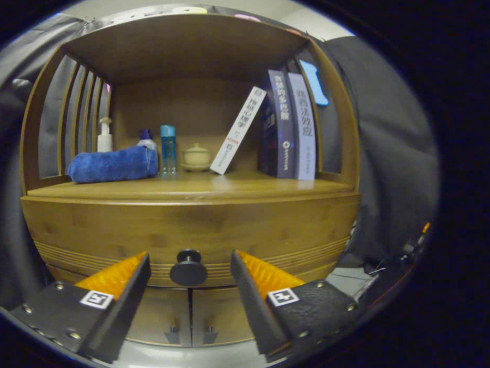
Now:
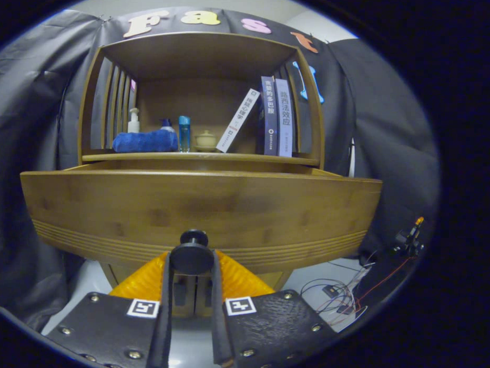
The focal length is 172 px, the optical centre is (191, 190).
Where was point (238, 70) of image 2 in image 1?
[237, 66]
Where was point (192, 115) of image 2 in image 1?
[179, 124]
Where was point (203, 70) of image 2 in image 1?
[191, 68]
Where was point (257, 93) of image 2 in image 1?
[263, 93]
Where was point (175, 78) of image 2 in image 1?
[157, 79]
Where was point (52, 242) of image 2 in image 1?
moved
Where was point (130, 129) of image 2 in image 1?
[100, 145]
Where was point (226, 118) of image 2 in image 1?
[223, 126]
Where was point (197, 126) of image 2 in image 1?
[185, 137]
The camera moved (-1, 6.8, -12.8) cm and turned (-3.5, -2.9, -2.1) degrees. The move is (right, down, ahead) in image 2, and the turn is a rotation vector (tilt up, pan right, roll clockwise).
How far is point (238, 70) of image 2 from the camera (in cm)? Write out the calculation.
Same point in image 1: (237, 66)
Lens distortion: too large to triangulate
Estimated depth ≈ 46.5 cm
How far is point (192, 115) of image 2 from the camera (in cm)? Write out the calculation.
Same point in image 1: (179, 124)
Lens distortion: too large to triangulate
Estimated depth ≈ 61.4 cm
